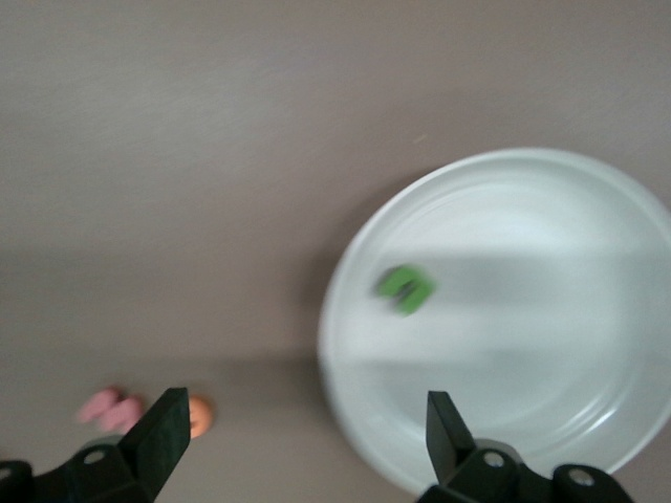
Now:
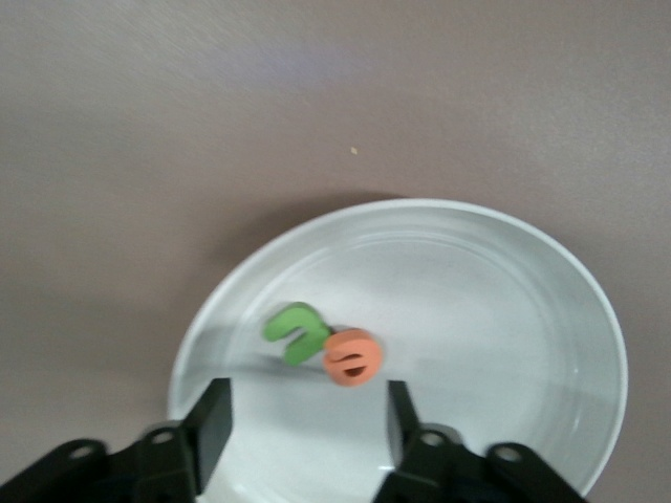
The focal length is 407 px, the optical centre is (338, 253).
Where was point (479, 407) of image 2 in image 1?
[570, 332]
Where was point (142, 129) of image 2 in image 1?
[264, 154]
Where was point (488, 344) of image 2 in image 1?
[564, 274]
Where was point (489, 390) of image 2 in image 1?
[575, 315]
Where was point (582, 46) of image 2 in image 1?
[581, 22]
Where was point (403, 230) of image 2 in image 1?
[474, 187]
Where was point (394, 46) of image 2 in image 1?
[437, 55]
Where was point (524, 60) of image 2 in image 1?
[538, 42]
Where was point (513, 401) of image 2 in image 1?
[599, 322]
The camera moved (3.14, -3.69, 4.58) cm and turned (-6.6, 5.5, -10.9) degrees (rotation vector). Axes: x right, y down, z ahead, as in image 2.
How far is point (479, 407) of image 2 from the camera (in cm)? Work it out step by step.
Same point in image 1: (570, 332)
Lens distortion: small
Without the rotation = (570, 332) rotated by (6.6, -5.5, 10.9) degrees = (504, 318)
Shift in y = 318 − 407 = -89 px
Pixels from centre = 318 − 253 = 65 px
Depth = (focal length × move down − pixels from centre × move ahead) / shift = (407 × (-3.69) − 65 × 4.58) / (-89) = (-1501.83 − 297.7) / (-89) = -1799.53 / (-89) = 20.2 cm
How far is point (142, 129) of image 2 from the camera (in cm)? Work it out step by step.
Same point in image 1: (264, 154)
Lens distortion: small
Without the rotation = (264, 154) rotated by (6.6, -5.5, 10.9) degrees = (245, 83)
Shift in x = 245 − 142 = 103 px
Pixels from centre = 245 − 338 = -93 px
Depth = (focal length × move right − pixels from centre × move ahead) / shift = (407 × 3.14 − (-93) × 4.58) / 103 = (1277.98 − (-425.94)) / 103 = 1703.92 / 103 = 16.5 cm
